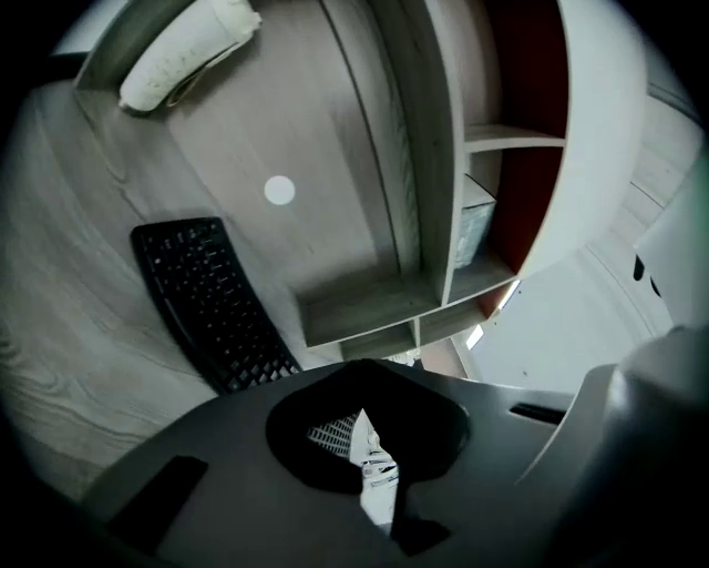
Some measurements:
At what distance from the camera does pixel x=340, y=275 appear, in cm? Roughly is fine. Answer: 42 cm
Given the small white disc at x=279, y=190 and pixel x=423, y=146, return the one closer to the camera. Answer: Pixel x=423, y=146
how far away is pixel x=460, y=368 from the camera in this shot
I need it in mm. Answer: 3754 mm
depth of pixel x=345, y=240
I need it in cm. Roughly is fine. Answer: 34 cm
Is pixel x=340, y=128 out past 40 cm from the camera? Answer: No
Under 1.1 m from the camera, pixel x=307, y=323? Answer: Yes
